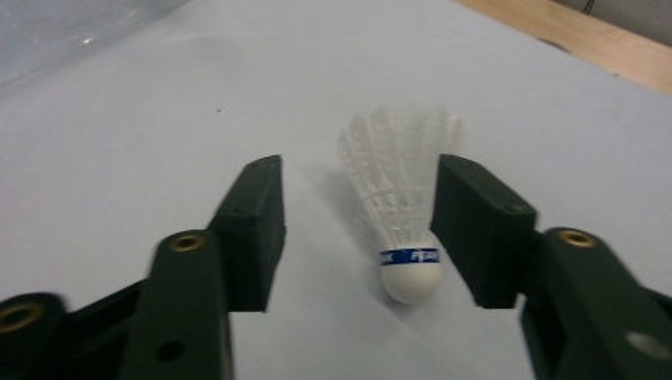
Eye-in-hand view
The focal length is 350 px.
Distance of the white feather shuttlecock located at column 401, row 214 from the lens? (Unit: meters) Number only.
0.161
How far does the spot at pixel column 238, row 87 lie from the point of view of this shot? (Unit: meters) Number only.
0.228
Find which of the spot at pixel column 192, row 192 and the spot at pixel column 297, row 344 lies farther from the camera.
spot at pixel column 192, row 192
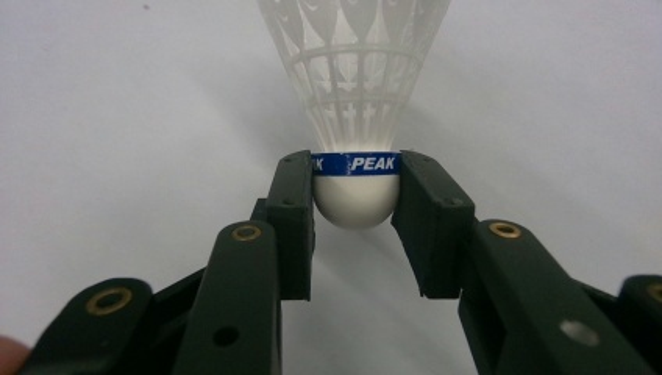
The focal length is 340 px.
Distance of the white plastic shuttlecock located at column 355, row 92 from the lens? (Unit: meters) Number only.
0.096
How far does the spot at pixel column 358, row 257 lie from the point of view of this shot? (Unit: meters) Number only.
0.132
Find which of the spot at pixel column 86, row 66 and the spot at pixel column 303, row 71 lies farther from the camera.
spot at pixel column 86, row 66
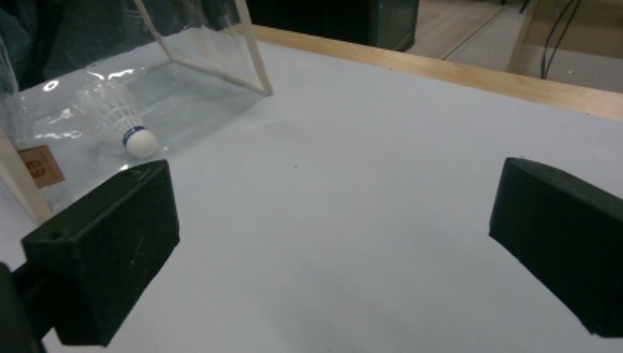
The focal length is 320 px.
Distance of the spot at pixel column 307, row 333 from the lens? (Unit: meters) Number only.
0.173
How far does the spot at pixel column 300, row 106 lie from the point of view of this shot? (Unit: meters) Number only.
0.348
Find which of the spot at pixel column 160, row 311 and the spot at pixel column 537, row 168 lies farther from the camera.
spot at pixel column 160, row 311
